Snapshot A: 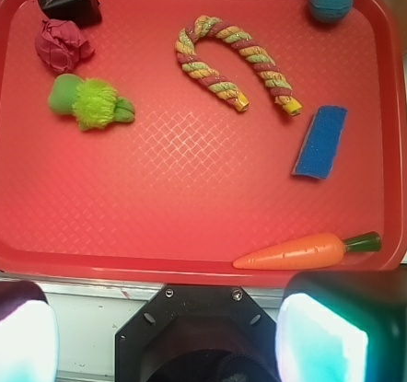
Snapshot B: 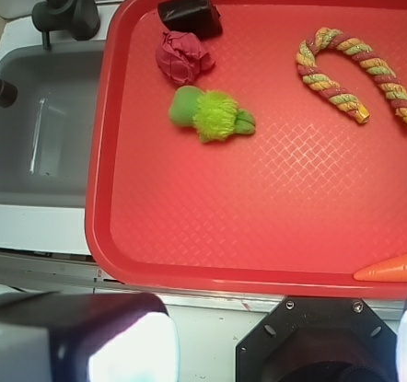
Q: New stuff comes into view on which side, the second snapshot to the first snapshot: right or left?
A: right
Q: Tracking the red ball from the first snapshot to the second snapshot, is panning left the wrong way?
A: yes
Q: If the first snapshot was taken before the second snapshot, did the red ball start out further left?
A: yes
